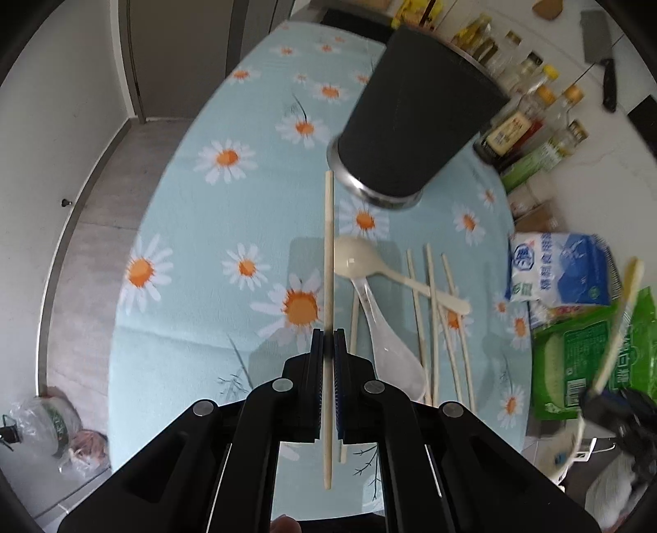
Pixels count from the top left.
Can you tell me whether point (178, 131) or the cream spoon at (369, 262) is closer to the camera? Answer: The cream spoon at (369, 262).
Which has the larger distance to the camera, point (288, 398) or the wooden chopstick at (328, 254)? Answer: The wooden chopstick at (328, 254).
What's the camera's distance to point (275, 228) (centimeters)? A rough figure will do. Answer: 21 cm.
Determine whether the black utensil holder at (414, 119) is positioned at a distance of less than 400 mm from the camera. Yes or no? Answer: Yes.
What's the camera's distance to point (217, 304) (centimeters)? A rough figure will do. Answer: 17 cm.
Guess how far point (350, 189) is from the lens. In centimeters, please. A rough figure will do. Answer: 24 cm.
